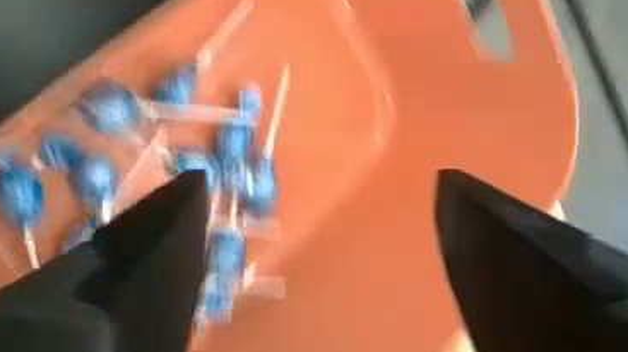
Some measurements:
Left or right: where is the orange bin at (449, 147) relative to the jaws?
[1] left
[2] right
[2] right
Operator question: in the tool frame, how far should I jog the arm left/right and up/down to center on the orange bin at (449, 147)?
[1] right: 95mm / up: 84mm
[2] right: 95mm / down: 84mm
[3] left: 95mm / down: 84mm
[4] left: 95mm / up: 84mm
[2] right: 95mm / down: 84mm
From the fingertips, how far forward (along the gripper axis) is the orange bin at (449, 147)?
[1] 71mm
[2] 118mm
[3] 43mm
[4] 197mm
[4] 197mm
